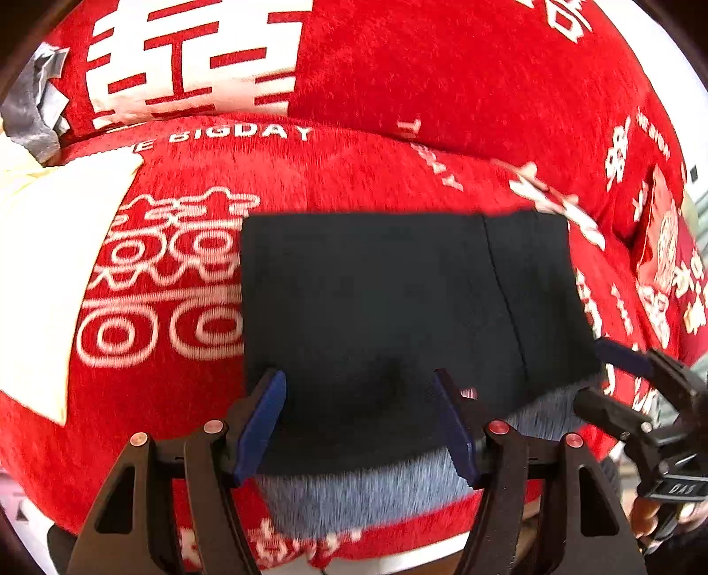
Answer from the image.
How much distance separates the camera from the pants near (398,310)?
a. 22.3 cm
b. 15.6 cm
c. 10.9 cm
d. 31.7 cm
b

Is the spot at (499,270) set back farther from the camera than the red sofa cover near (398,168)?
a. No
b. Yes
a

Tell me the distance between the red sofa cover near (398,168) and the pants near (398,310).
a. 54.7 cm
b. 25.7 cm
b

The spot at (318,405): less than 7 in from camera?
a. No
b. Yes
b

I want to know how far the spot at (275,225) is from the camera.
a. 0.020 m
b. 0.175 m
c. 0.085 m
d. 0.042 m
b

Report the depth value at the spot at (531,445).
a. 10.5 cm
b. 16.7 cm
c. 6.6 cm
c

